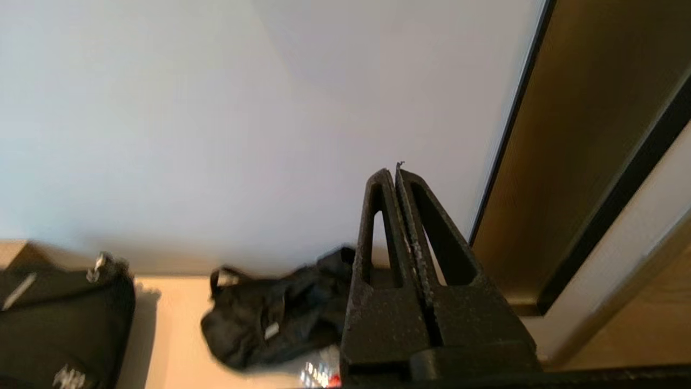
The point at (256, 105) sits 58.4cm from the camera.
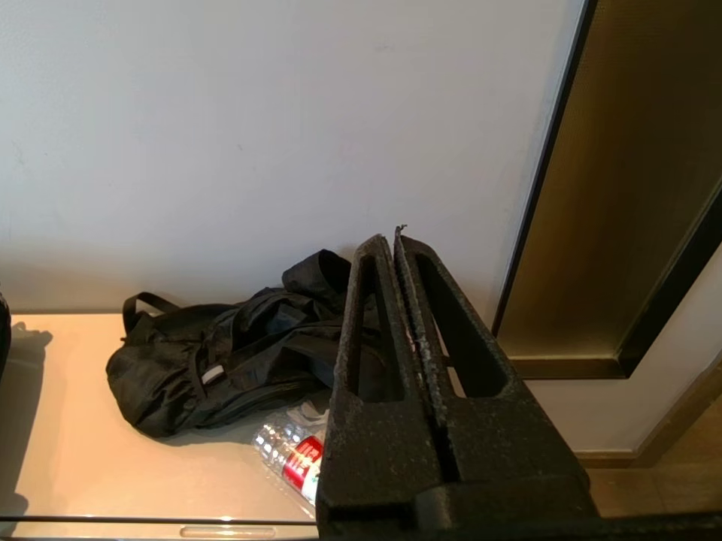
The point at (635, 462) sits 141.2cm from the camera.
